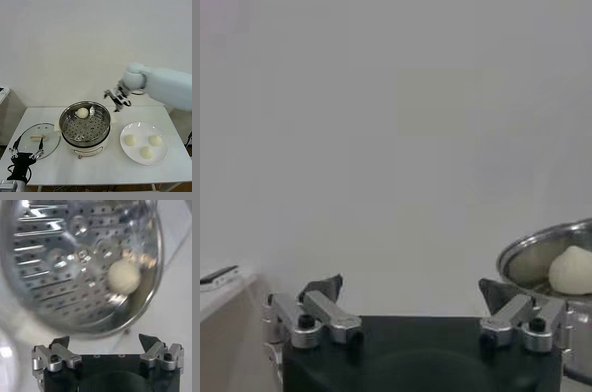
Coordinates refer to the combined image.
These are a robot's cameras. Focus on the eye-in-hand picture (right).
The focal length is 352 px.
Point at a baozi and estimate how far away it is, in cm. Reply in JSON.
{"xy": [577, 270], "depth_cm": 44.9}
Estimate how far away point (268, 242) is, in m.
0.74
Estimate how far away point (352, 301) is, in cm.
74.1
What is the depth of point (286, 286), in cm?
74.8
